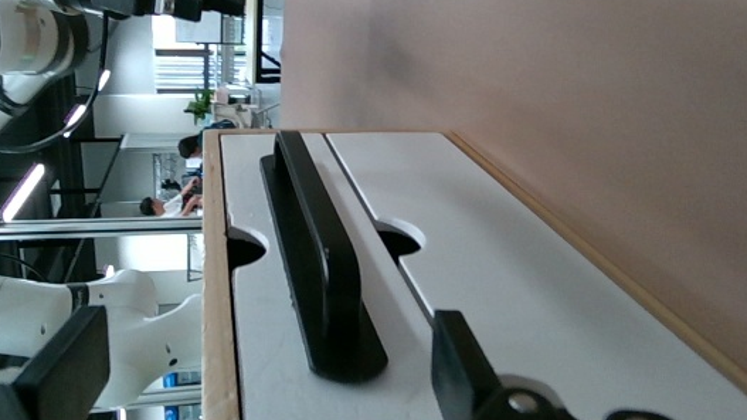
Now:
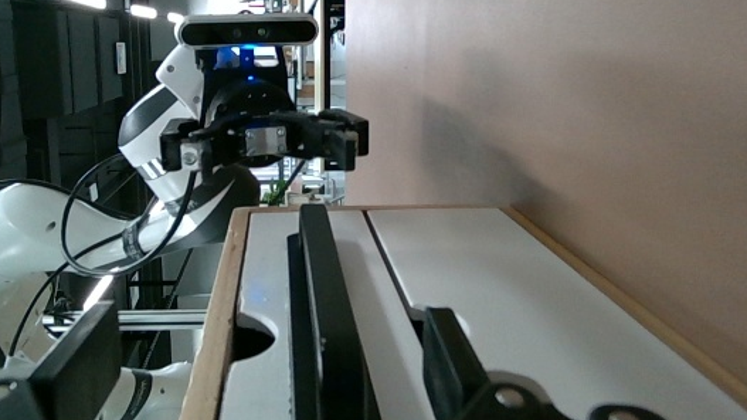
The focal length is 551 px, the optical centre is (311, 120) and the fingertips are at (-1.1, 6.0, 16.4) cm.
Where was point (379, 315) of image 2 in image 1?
[350, 227]
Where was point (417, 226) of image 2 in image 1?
[372, 149]
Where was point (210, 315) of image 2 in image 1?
[206, 229]
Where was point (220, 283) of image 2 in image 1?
[208, 201]
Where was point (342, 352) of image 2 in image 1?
[342, 259]
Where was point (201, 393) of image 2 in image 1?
[216, 293]
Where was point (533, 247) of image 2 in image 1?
[477, 172]
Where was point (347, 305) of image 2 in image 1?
[339, 221]
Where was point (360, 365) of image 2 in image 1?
[357, 269]
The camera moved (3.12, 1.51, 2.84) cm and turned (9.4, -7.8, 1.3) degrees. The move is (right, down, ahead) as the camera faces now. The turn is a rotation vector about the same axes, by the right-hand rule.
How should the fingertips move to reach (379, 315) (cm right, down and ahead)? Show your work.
In image 1: (350, 227)
Lens distortion: small
Corrected for the turn = (350, 227) rotated by (-9.4, 7.8, -1.3) degrees = (434, 326)
Shift in x = 434 - 379 = 55 px
Pixels from centre = 434 - 311 = 123 px
Depth = (focal length * move right - pixels from centre * move ahead) / shift = (551 * 3.12 - 123 * 2.84) / 55 = (1719.12 - 349.32) / 55 = 1369.8 / 55 = 24.9 cm
Right of the camera = (x - centre x) * depth / focal length = (379 - 311) * 24.9 / 551 = 3.1 cm
Down from the camera = (y - centre y) * depth / focal length = (315 - 120) * 24.9 / 551 = 8.8 cm
From the fingertips = (right, down, depth) - fingertips = (3.1, 8.8, 24.9) - (-1.1, 6.0, 16.4) = (4.2, 2.8, 8.5) cm
Between the fingers? no
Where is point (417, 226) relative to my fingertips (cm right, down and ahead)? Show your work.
In image 1: (372, 149)
Lens distortion: small
Corrected for the turn = (372, 149) rotated by (-9.4, 7.8, -1.3) degrees = (454, 241)
Shift in x = 454 - 417 = 37 px
Pixels from centre = 454 - 311 = 143 px
Depth = (focal length * move right - pixels from centre * move ahead) / shift = (551 * 3.12 - 143 * 2.84) / 37 = (1719.12 - 406.12) / 37 = 1313 / 37 = 35.5 cm
Right of the camera = (x - centre x) * depth / focal length = (417 - 311) * 35.5 / 551 = 6.8 cm
Down from the camera = (y - centre y) * depth / focal length = (226 - 120) * 35.5 / 551 = 6.8 cm
From the fingertips = (right, down, depth) - fingertips = (6.8, 6.8, 35.5) - (-1.1, 6.0, 16.4) = (7.9, 0.8, 19.1) cm
Between the fingers? no
